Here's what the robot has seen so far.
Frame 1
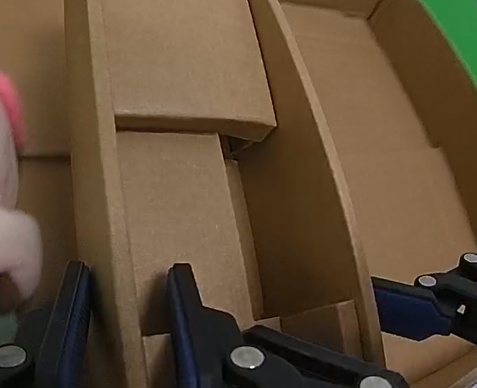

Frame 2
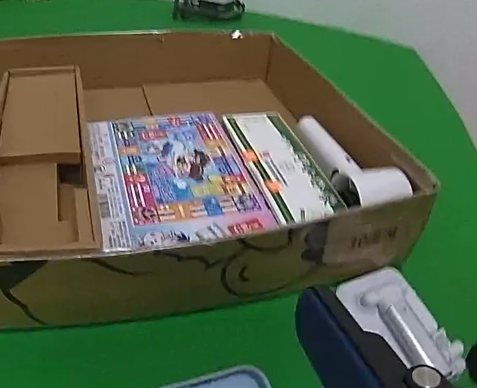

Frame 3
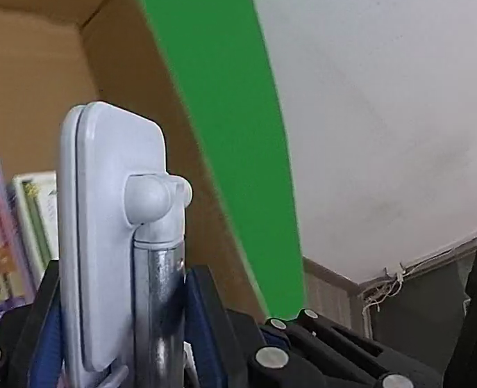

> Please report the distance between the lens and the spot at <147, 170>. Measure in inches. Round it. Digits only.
5
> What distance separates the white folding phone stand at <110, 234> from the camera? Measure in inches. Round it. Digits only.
4
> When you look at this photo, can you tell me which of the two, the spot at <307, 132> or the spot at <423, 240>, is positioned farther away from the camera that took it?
spot at <423, 240>
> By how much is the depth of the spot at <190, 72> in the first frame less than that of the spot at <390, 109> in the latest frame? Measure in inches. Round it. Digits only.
40
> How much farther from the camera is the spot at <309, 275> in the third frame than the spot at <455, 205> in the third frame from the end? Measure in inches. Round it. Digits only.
67
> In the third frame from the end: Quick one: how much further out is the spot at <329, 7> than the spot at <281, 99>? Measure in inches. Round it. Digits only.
9
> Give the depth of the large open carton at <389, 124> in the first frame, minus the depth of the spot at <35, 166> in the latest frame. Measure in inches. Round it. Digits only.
4
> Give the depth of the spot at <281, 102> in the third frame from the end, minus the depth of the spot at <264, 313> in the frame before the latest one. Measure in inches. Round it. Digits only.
-5
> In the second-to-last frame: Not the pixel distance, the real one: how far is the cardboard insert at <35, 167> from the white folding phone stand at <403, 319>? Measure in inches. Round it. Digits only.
12
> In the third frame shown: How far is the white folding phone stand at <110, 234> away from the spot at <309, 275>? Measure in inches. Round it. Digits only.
79
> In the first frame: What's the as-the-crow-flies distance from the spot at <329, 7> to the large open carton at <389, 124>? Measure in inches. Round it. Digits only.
6
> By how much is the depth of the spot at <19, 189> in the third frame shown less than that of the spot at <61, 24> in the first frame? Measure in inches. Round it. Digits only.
3
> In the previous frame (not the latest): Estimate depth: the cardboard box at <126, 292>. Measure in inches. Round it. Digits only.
10
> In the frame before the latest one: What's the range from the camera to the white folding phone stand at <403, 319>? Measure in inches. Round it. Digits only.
11
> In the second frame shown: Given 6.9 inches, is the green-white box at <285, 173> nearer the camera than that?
no
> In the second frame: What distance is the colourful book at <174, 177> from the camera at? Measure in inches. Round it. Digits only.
13
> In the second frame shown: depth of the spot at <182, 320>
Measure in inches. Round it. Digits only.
11
